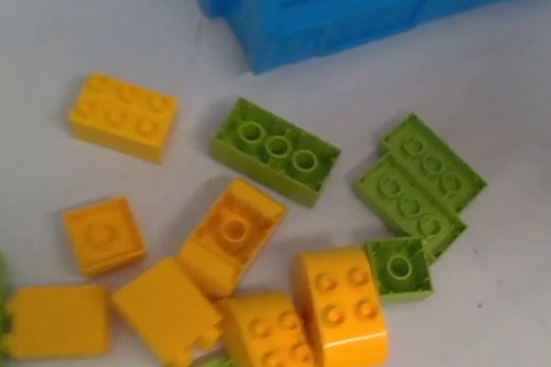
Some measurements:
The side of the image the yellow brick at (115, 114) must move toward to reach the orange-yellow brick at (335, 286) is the right.
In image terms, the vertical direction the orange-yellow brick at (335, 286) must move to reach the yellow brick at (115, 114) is up.
